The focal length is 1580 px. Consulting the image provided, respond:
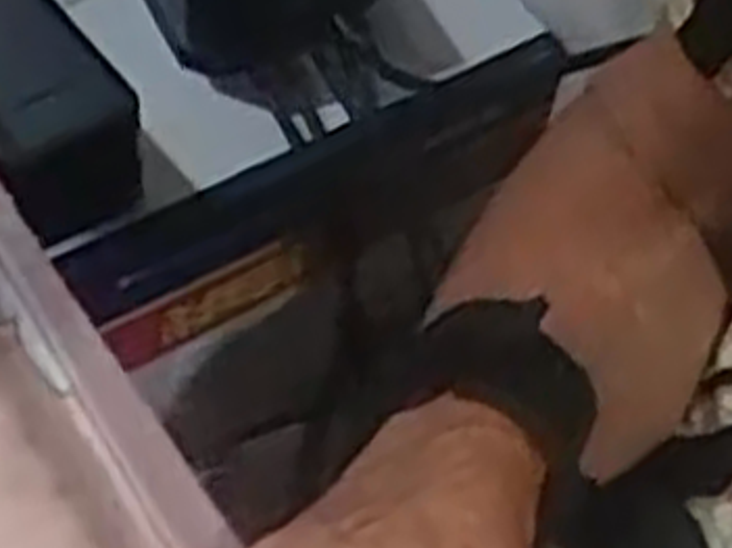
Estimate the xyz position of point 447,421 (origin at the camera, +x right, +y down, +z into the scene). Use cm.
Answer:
(1.6, 2.9, 30.9)

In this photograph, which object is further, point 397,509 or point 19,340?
point 19,340

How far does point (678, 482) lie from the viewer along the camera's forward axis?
0.407m

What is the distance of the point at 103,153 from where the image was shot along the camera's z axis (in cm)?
49.7

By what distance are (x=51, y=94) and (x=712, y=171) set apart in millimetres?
207

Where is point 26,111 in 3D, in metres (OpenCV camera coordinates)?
(-0.106, -0.051, 0.488)

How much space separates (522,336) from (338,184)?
24.2 cm

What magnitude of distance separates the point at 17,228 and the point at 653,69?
172mm

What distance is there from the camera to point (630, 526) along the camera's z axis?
412mm

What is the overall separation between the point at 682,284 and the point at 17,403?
7.20 inches

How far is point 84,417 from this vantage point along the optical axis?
12.68 inches

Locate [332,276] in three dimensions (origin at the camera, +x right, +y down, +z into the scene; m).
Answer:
(-0.013, 0.001, 0.608)

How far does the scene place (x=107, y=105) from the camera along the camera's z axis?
0.488 meters

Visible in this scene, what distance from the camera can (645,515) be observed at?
0.410 metres

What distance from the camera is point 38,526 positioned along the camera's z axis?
28.5cm

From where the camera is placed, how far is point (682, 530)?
404mm

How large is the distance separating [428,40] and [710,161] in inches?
7.72

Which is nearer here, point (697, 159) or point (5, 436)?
point (5, 436)

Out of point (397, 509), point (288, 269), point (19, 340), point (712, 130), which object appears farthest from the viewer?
point (288, 269)

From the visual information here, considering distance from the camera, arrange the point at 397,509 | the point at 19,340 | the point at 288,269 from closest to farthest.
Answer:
1. the point at 397,509
2. the point at 19,340
3. the point at 288,269

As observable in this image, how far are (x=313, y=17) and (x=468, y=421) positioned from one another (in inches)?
11.36

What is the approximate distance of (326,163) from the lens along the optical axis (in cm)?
56.1

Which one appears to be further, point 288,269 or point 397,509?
point 288,269
